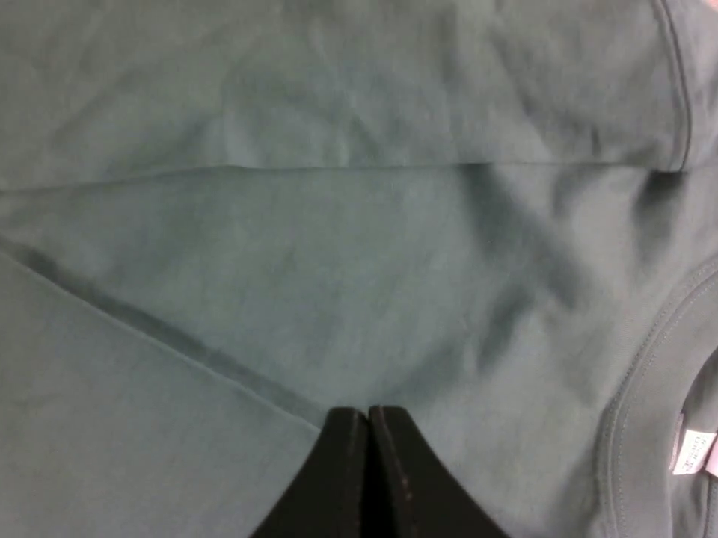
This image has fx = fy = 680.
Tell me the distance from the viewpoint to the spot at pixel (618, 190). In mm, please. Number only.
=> 281
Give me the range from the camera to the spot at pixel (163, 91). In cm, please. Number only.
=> 24.7
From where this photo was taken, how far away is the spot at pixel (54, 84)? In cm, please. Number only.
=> 24.0
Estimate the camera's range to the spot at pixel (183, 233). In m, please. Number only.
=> 0.249
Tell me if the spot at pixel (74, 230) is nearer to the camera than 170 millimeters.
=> no
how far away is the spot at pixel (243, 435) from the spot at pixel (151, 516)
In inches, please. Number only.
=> 1.8
